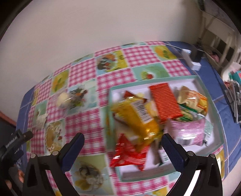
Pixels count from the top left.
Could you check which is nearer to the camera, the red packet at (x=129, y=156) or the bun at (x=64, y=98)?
The red packet
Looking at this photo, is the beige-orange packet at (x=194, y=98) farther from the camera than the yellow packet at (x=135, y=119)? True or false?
True
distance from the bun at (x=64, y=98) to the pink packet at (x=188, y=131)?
0.330 m
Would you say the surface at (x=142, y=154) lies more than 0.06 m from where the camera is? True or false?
True
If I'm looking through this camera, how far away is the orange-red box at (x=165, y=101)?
0.204 m
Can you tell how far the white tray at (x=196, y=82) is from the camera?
0.227 m
